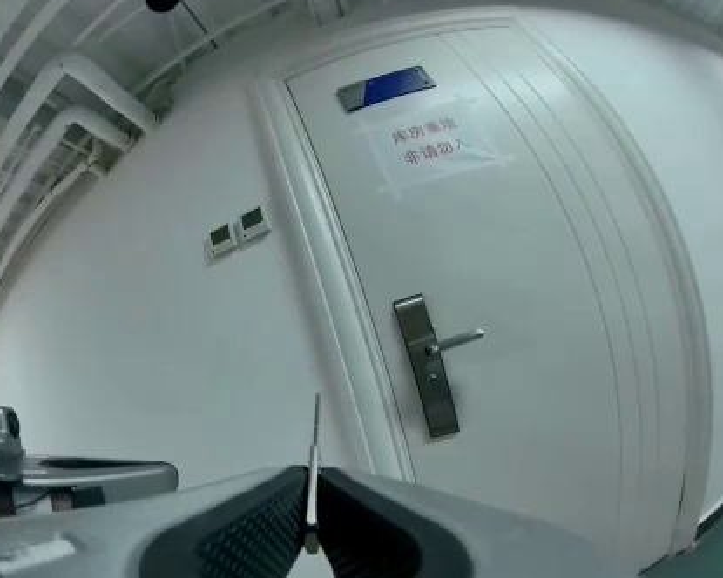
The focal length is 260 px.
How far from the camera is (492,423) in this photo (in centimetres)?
54.4

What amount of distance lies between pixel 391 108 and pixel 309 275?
565mm

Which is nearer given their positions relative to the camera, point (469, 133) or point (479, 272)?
point (479, 272)

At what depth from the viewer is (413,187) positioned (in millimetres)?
682

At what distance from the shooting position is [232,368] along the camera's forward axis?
2.062 ft

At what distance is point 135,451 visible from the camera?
1.974 ft

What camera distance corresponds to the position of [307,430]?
57.6 centimetres

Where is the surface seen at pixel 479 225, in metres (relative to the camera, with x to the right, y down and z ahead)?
(0.292, -0.160, 0.643)

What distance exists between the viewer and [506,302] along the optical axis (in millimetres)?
600

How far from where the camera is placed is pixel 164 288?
707 mm

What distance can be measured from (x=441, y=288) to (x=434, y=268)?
0.048m

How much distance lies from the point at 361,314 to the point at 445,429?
0.332m

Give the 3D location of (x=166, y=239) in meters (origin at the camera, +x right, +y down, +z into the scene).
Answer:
(-0.645, -0.191, 0.745)

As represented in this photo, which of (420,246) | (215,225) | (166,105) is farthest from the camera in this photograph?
(166,105)

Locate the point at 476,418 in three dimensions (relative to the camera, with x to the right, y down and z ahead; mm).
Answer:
(275, 288, 550)

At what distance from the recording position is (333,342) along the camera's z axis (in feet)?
1.972

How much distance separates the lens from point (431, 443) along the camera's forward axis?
1.796 ft

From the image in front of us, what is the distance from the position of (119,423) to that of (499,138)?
1.553 meters

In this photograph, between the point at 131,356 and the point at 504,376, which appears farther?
the point at 131,356

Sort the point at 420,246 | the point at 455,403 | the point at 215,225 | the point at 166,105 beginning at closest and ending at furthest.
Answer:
the point at 455,403, the point at 420,246, the point at 215,225, the point at 166,105

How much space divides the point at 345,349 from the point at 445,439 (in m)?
0.317

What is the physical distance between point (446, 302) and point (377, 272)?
177 mm

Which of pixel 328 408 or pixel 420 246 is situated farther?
pixel 420 246
